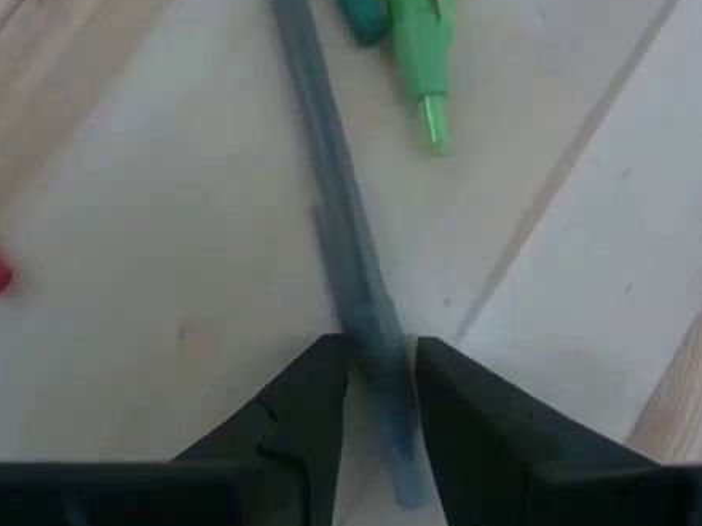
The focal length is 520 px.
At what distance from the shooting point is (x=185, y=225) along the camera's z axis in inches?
3.71

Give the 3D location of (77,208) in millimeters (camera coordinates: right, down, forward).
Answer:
(-50, -10, 92)

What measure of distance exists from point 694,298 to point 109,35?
126mm

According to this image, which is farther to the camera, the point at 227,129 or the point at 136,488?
the point at 227,129

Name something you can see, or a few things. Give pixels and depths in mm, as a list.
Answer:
- grey pen (329, 152): 97 mm

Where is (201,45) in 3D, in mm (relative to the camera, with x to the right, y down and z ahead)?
(-28, -41, 97)

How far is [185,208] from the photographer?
3.71 inches

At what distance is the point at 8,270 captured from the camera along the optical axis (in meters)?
0.087

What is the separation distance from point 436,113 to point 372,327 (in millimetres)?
42

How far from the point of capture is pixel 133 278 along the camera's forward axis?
0.302 feet

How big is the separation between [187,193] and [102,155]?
0.017 meters

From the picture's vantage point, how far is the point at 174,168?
9.4cm

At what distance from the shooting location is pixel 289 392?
7.6cm

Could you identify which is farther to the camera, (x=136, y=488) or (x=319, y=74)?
(x=319, y=74)

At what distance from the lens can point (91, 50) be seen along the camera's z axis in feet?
0.307

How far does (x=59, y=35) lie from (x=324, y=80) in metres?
0.049

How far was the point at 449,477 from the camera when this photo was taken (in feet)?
0.280
